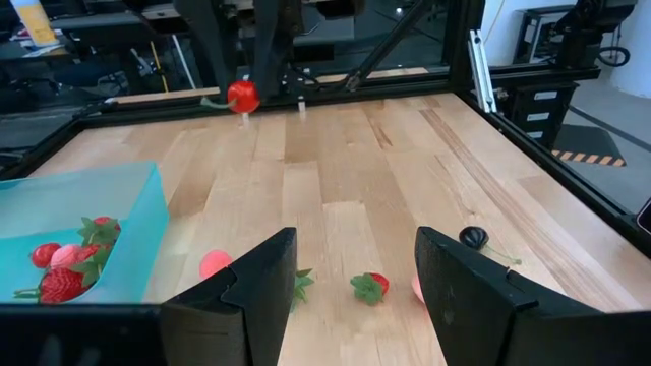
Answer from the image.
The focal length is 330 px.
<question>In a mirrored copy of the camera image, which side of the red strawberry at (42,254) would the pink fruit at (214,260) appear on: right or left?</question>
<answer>left</answer>
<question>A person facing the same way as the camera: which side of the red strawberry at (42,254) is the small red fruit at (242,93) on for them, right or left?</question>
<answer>right</answer>
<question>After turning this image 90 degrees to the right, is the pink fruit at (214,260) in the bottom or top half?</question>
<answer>top</answer>
